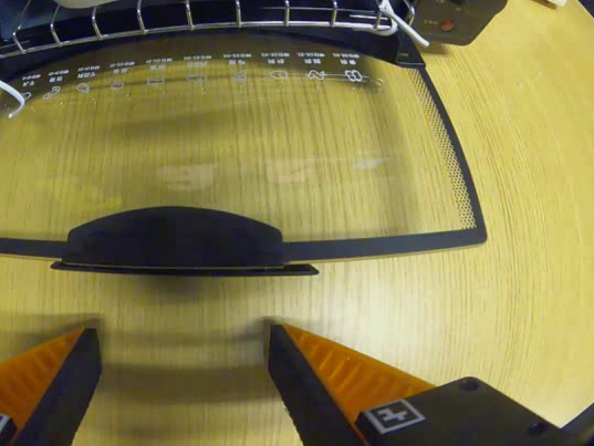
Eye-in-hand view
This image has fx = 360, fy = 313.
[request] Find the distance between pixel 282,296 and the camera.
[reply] 0.185 metres
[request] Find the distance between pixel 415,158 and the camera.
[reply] 0.213 metres
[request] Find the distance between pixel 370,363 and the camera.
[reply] 0.125 metres
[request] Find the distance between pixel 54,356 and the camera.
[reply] 0.107 metres
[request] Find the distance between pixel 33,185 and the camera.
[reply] 0.173 metres
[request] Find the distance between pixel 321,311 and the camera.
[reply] 0.186 metres
